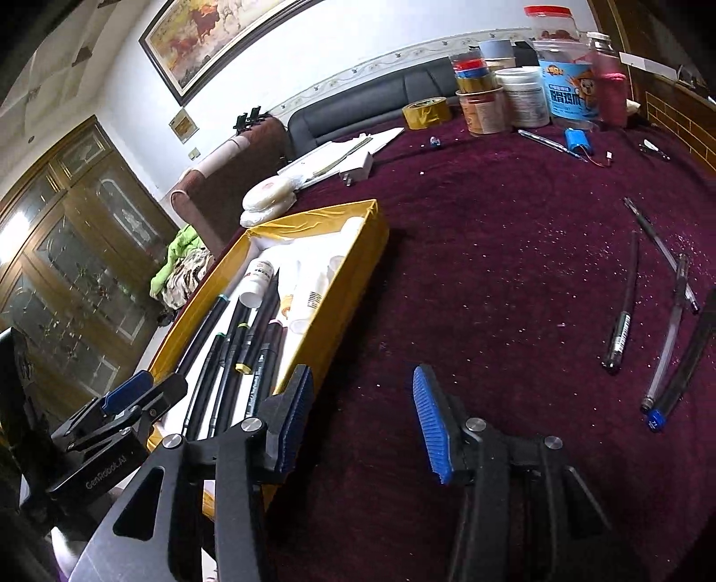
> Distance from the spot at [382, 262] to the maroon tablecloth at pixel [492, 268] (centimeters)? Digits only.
10.6
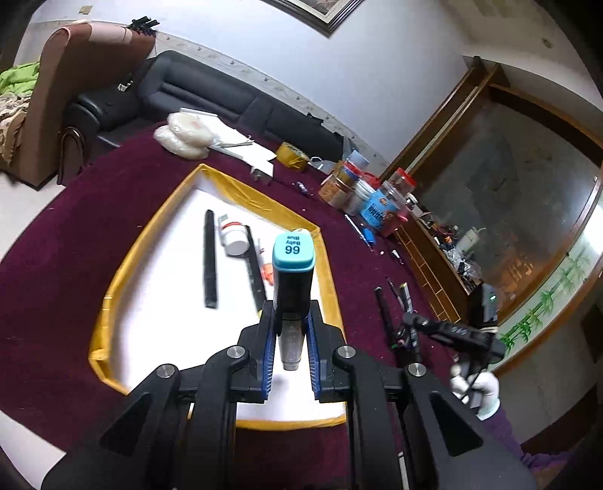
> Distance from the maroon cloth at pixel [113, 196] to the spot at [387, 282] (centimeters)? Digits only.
59.0
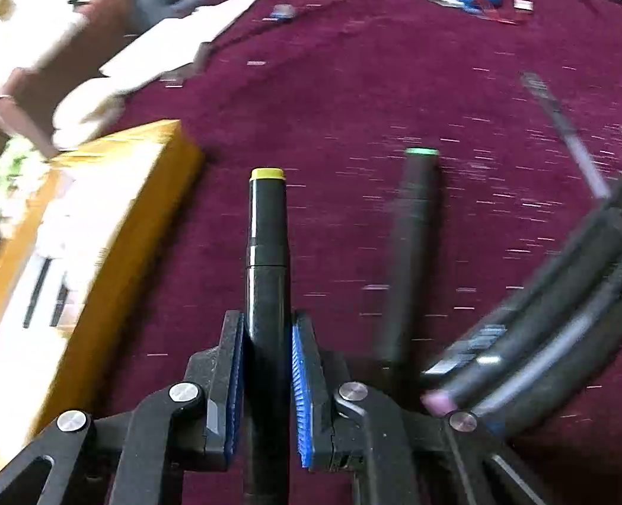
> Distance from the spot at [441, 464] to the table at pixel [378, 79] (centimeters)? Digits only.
26.0
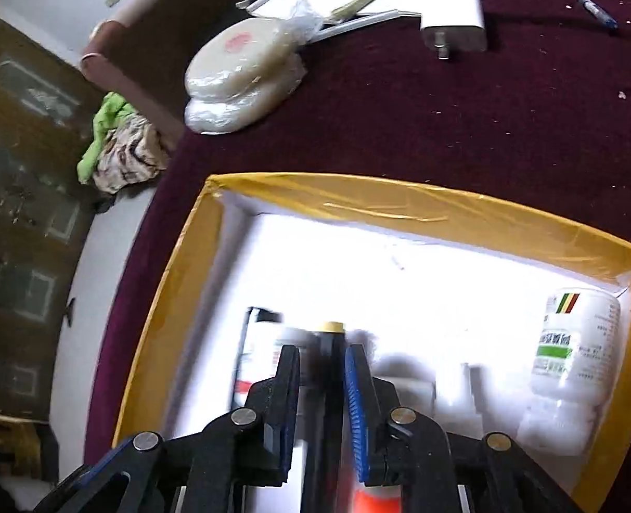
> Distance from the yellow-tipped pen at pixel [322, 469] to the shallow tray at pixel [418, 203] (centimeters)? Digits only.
11.1
